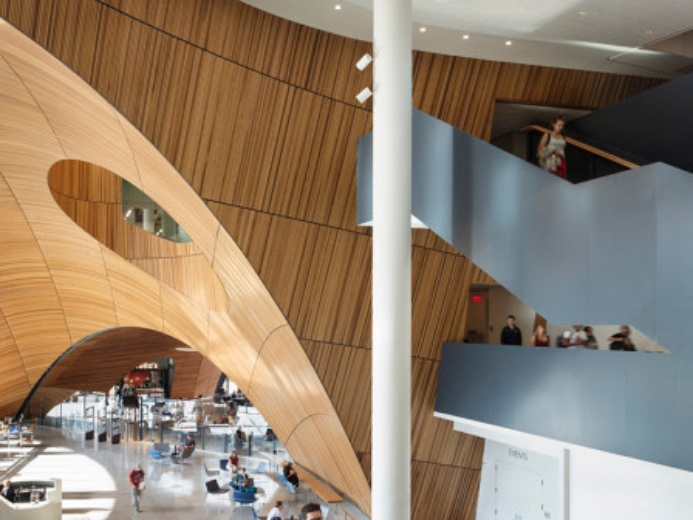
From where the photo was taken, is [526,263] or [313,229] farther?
[313,229]

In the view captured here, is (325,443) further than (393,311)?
Yes

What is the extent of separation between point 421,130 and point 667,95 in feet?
12.6

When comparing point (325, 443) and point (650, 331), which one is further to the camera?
point (325, 443)

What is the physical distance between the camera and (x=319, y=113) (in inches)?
489

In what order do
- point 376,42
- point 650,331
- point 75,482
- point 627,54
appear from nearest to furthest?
1. point 650,331
2. point 376,42
3. point 627,54
4. point 75,482

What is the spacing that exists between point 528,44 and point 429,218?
175 inches

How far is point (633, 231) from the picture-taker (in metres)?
7.81

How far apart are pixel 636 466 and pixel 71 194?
49.0 feet

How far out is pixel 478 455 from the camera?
14811 millimetres

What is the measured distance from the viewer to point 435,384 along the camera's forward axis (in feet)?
46.0

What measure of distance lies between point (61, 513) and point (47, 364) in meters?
18.6

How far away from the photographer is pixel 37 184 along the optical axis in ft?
59.6

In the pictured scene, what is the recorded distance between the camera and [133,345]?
3668cm

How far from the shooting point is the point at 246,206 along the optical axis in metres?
11.9

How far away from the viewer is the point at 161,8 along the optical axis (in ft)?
34.2

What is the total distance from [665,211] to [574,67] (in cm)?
769

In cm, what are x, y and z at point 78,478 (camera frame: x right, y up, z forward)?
(-743, -605, 2151)

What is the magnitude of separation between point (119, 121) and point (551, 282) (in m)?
5.84

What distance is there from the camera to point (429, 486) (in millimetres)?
14500

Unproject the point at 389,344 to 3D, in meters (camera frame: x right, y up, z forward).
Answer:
(0.44, -0.92, 8.71)

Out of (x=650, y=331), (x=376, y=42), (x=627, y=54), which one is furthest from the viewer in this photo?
(x=627, y=54)

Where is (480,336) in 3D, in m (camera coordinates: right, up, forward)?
(2.40, -1.43, 15.00)
